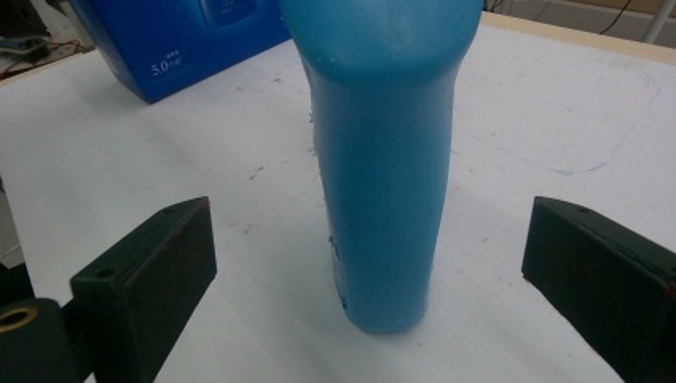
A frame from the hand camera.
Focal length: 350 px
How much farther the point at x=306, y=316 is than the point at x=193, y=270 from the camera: 5.1 in.
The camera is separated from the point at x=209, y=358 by 7.9 in.
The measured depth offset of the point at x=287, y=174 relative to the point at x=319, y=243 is 2.0 in.
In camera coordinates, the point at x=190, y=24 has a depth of 15.6 in.
